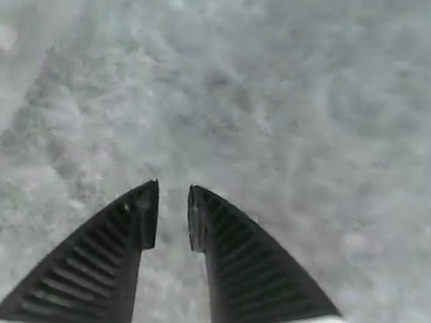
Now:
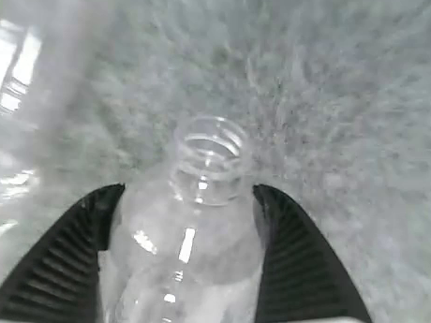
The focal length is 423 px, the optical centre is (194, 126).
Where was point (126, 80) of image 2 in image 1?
[87, 109]
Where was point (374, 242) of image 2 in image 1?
[397, 317]
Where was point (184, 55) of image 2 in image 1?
[167, 77]
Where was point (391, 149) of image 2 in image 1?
[428, 205]
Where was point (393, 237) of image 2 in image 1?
[420, 311]
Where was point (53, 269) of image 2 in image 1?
on the gripper
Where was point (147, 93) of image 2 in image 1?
[115, 126]
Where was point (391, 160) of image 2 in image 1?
[427, 219]
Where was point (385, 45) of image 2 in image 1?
out of view
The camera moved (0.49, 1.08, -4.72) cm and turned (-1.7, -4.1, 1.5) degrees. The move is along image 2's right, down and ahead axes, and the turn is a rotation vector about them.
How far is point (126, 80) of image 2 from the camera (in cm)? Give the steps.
Same point in image 1: (87, 109)
Lens distortion: small
With the camera's turn undone = (87, 109) rotated by (1.7, 4.1, -1.5) degrees = (118, 99)
Shift in y = 99 - 80 = 19 px
Pixels from centre = 99 - 126 = -27 px
Depth = (focal length * move down - pixels from centre * move ahead) / shift = (423 * 1.08 - (-27) * (-4.72)) / 19 = (456.84 - 127.44) / 19 = 329.4 / 19 = 17.3 cm
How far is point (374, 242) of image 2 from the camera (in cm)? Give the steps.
Same point in image 1: (397, 317)
Lens distortion: small
With the camera's turn undone = (397, 317) rotated by (1.7, 4.1, -1.5) degrees = (438, 303)
Shift in x = 438 - 374 = 64 px
Pixels from centre = 438 - 194 = 244 px
Depth = (focal length * move right - pixels from centre * move ahead) / shift = (423 * 0.49 - 244 * (-4.72)) / 64 = (207.27 - (-1151.68)) / 64 = 1358.95 / 64 = 21.2 cm
